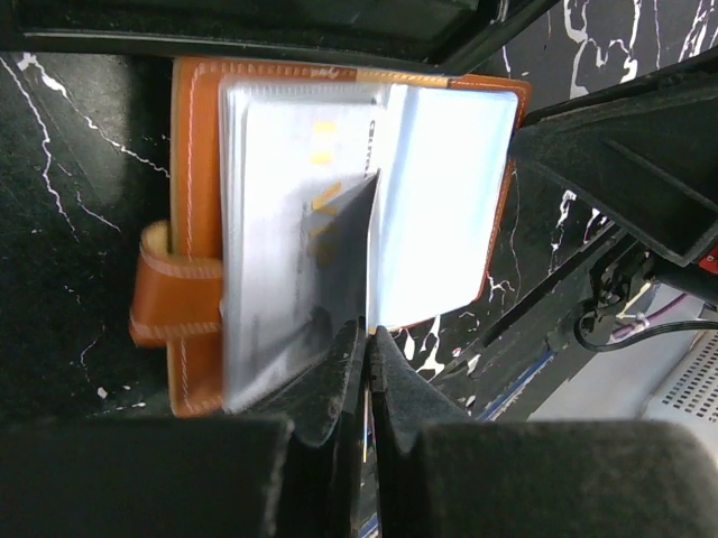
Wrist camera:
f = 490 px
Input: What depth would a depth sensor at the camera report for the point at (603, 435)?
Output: 3 centimetres
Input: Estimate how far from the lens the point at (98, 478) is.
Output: 3 centimetres
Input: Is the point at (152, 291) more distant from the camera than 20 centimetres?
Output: No
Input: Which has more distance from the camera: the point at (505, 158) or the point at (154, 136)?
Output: The point at (505, 158)
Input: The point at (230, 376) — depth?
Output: 14 centimetres
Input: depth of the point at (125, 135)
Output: 12 centimetres
